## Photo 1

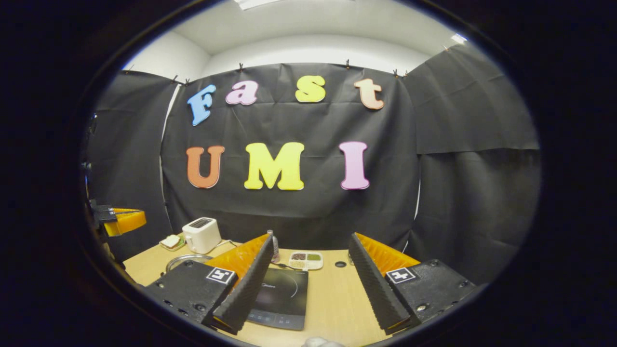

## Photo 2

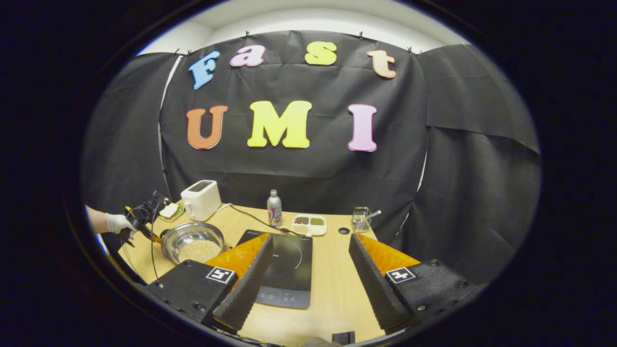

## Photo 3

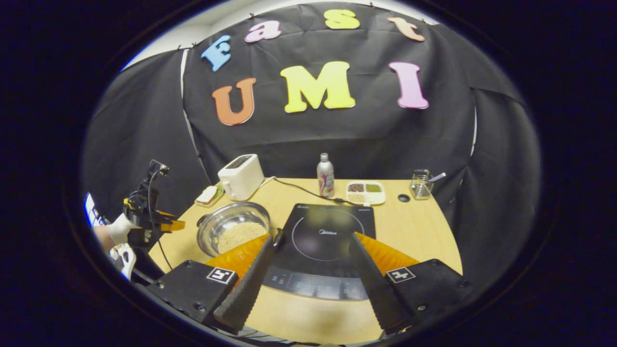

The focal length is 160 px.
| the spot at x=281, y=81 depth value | 65 centimeters |
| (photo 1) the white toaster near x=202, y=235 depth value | 59 centimeters |
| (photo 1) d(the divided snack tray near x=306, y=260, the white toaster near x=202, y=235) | 54 centimeters |
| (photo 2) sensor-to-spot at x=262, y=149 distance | 82 centimeters |
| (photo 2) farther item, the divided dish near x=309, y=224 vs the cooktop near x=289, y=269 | the divided dish |
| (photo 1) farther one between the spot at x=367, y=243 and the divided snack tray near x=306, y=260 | the divided snack tray near x=306, y=260 |
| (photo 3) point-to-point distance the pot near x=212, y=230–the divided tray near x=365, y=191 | 63 centimeters |
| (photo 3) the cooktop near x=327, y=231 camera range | 42 centimeters |
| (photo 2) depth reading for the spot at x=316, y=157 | 83 centimeters |
